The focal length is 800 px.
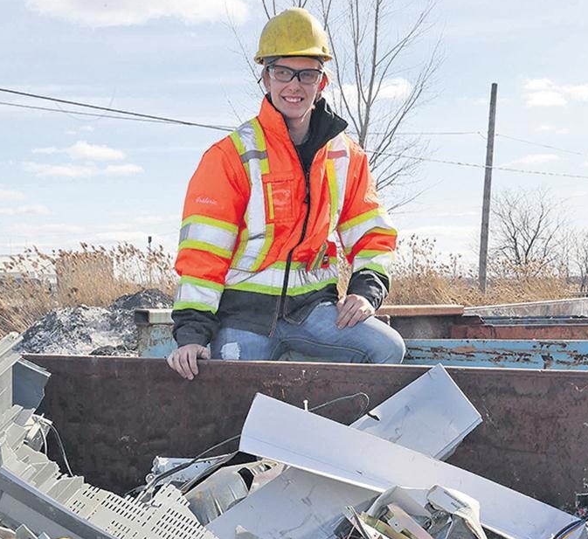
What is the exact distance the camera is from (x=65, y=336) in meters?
7.74

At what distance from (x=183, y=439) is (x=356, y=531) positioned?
0.97 m

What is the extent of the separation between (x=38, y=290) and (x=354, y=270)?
7.25 meters

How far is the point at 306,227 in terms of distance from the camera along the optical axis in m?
3.21

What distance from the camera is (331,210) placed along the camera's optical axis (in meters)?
3.31

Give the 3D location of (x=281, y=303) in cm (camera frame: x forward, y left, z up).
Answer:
(318, 5, -14)

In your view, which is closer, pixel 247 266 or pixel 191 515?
pixel 191 515

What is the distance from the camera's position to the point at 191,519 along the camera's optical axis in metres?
2.34

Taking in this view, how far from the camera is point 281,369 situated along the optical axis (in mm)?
2906

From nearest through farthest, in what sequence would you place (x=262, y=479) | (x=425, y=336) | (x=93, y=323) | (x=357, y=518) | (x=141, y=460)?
1. (x=357, y=518)
2. (x=262, y=479)
3. (x=141, y=460)
4. (x=425, y=336)
5. (x=93, y=323)

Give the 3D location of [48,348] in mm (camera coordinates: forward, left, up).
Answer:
(7575, 2333, -747)

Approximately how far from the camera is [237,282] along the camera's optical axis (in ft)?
10.6

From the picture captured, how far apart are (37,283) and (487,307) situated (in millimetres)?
5842

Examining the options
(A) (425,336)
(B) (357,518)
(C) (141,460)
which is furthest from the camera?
(A) (425,336)

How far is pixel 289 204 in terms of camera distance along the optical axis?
10.5 feet

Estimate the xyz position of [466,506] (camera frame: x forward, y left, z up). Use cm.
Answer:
(225, -48, -66)

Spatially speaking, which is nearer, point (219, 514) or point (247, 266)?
point (219, 514)

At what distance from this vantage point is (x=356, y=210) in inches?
137

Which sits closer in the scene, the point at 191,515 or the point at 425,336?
the point at 191,515

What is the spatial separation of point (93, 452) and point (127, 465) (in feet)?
0.47

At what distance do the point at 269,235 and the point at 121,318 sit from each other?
5394mm

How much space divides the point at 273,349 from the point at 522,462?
3.46ft

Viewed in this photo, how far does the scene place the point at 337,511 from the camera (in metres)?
2.39
